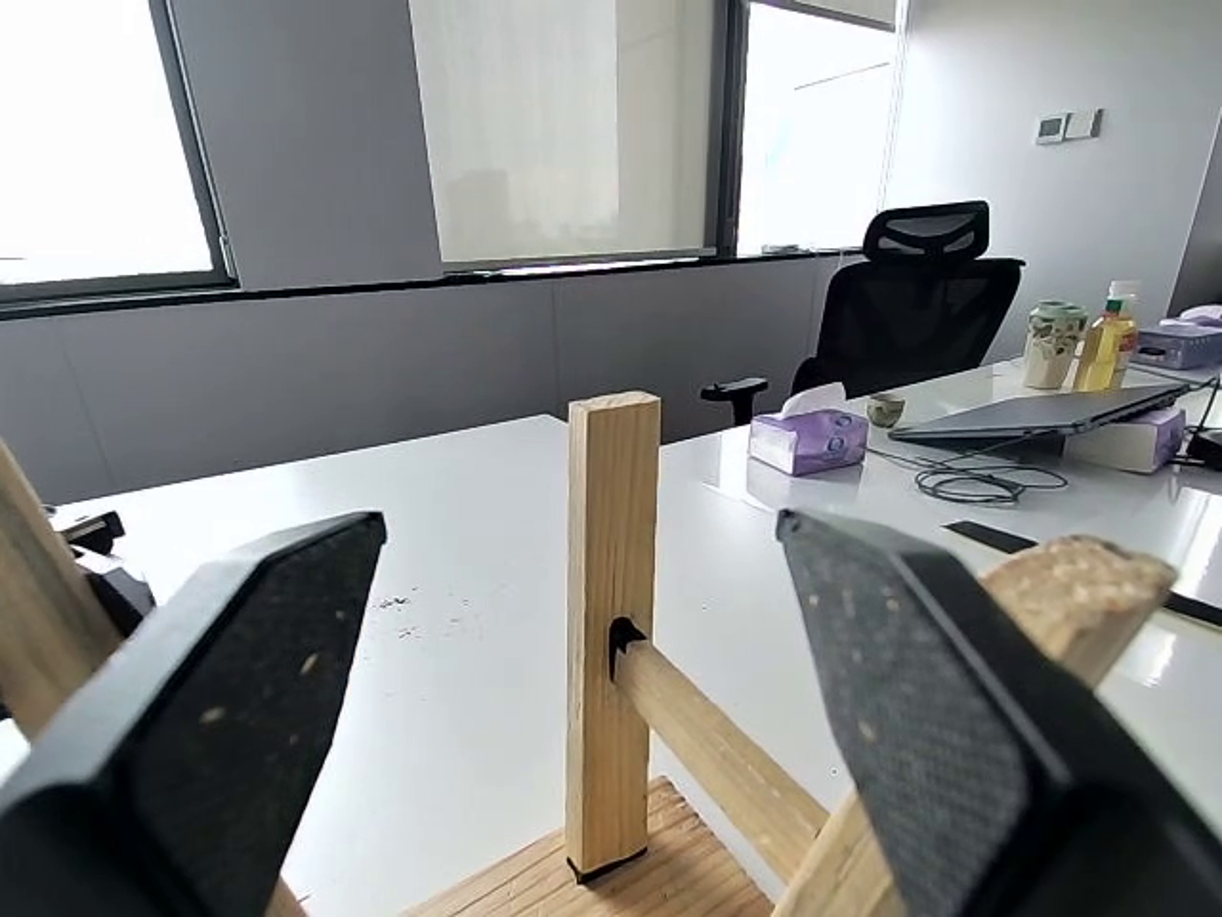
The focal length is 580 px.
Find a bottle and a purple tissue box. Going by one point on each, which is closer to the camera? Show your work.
Bottle: pixel (1104, 339), depth ≈ 92.0 cm
Purple tissue box: pixel (816, 440), depth ≈ 73.1 cm
Depths: 73.1 < 92.0
Closer to the camera: purple tissue box
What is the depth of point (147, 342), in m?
1.19
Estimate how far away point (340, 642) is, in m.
0.09
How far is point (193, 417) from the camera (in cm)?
126.3
